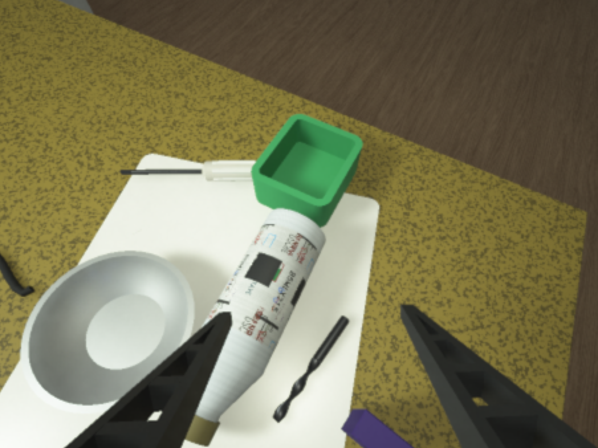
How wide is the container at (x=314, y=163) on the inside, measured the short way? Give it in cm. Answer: About 6.3 centimetres
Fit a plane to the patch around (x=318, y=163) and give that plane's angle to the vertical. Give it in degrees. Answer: About 90°
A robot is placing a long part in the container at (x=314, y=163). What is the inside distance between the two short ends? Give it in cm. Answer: About 7.6 centimetres
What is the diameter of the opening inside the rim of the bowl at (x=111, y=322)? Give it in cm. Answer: About 10.3 centimetres
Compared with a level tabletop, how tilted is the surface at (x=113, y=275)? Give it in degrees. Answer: About 41°
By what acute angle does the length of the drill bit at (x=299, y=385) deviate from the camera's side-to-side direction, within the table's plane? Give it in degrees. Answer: About 52°
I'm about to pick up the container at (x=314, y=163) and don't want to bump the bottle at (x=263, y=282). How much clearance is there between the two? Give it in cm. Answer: About 2.1 centimetres
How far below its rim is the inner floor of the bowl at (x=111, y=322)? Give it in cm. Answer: About 2.2 centimetres
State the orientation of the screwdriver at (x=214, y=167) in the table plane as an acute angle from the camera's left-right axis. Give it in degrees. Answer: About 2°
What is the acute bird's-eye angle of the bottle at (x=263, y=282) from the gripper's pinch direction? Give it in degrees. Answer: About 65°
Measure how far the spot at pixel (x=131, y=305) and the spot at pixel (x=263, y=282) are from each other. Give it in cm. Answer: About 11.5 centimetres
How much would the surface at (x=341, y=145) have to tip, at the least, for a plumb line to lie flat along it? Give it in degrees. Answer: About 0°
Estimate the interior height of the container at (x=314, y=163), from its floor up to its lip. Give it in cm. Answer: About 3.0 centimetres
